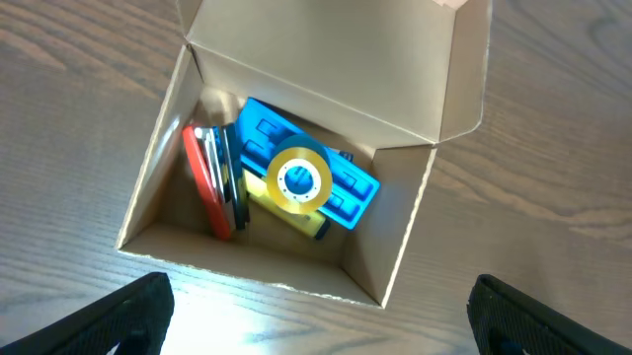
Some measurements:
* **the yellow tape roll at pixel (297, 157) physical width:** 0.054 metres.
